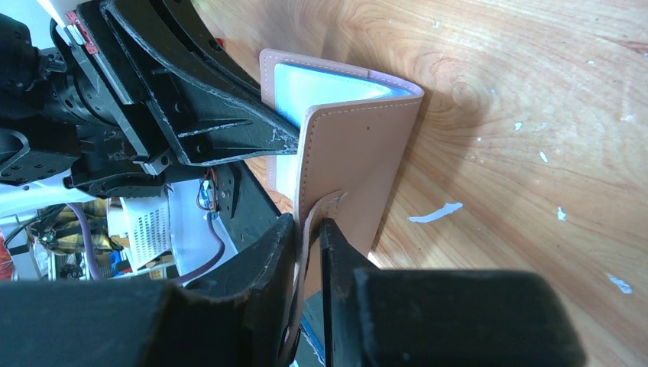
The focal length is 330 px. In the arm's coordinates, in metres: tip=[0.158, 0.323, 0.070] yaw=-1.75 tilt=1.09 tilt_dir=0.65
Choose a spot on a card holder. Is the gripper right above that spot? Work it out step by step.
Card holder: pixel (349, 105)
Where the gripper would land: (360, 208)
Offset right in the picture: about 0.022 m (measured in the arm's xy plane; from this camera angle, the point appears left of the landing spot)
Offset up in the picture: about 0.052 m
Picture right, in the arm's axes = (cos(yaw), sin(yaw)) = (cos(-1.75), sin(-1.75)) = (-0.178, -0.984)
Picture up, in the arm's axes = (-sin(yaw), cos(yaw)) = (0.984, -0.178)
Move = offset right * picture right + offset up * picture up = 0.022 * (-0.178, -0.984) + 0.052 * (0.984, -0.178) = (0.047, -0.031) m
Target = tip + move = (0.158, 0.323) + (0.047, -0.031) = (0.205, 0.292) m
Distance to move = sqrt(0.047^2 + (-0.031)^2) = 0.056 m
Lined up (within 0.02 m)? 0.056 >= 0.02, so no
